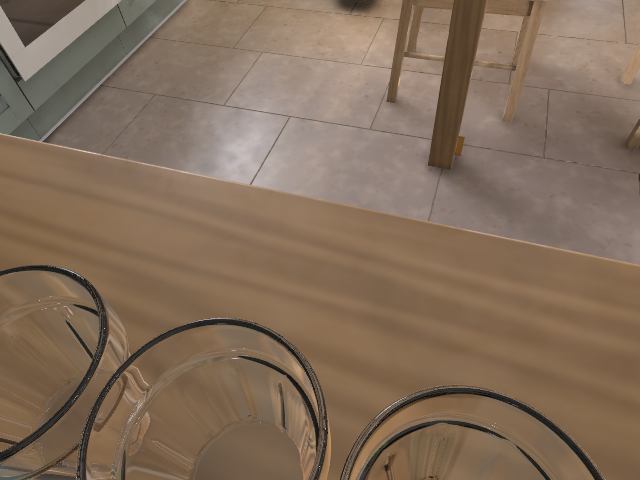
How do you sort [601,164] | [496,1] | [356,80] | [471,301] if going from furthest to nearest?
[356,80]
[601,164]
[496,1]
[471,301]

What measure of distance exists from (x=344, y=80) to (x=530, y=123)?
29.40 inches

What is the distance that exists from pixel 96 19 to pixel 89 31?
0.06m

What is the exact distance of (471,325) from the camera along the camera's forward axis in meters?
0.27

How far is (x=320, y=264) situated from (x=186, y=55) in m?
2.13

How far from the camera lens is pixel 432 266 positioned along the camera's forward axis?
30.0 cm

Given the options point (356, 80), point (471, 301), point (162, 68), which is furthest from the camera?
point (162, 68)

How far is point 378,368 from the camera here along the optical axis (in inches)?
10.27

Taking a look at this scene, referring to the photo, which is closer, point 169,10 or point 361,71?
point 361,71

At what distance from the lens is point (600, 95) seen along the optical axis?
70.67 inches

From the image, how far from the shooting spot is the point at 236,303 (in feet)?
0.96

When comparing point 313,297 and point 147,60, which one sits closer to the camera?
point 313,297

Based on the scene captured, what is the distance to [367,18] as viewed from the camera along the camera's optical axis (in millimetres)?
2262

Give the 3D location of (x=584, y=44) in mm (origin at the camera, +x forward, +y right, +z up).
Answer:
(2011, 1128, 834)

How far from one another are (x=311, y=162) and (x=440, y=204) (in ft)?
1.55

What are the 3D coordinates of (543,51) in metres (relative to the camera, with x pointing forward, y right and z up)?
(1.998, 0.947, 0.799)

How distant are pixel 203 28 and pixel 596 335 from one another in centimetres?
242.1

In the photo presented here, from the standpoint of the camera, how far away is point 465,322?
275mm

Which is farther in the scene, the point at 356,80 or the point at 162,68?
the point at 162,68

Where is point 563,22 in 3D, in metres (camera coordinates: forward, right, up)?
(2.129, 1.099, 0.982)

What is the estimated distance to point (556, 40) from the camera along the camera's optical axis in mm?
2043

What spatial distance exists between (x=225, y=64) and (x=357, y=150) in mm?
823

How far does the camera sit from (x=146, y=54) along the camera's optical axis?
2.19 metres
